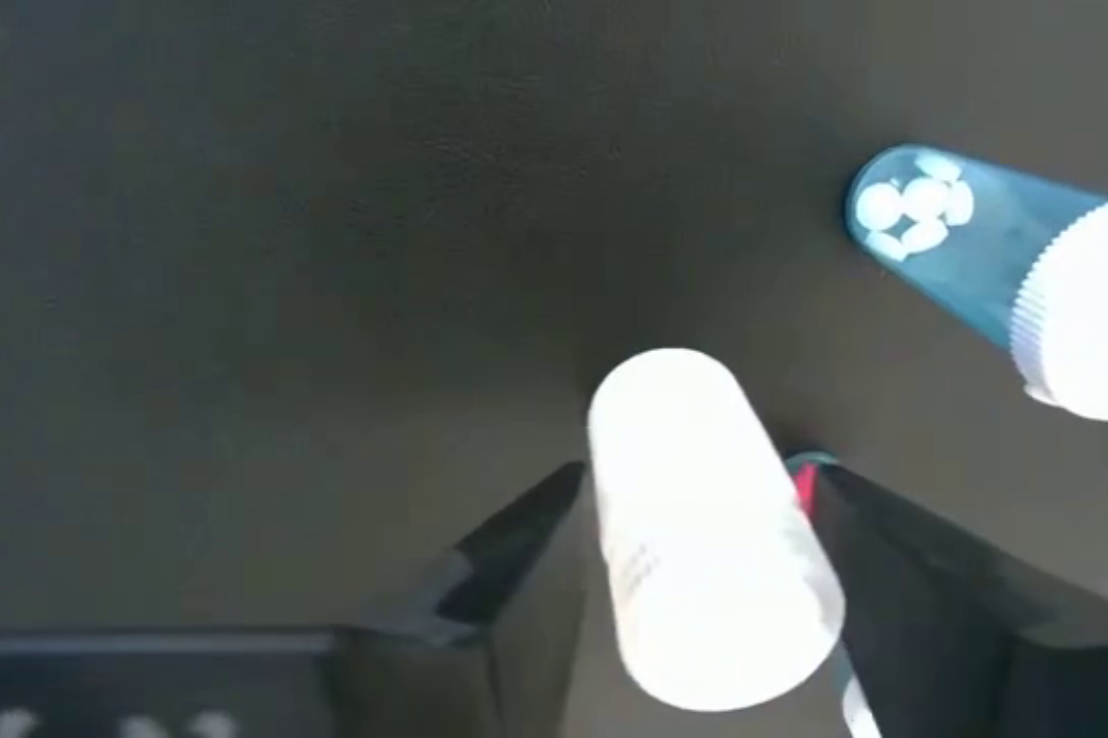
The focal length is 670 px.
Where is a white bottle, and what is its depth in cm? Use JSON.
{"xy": [727, 595], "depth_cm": 8.2}
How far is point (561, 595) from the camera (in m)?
0.082
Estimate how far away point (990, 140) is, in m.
0.130
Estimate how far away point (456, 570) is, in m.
0.069
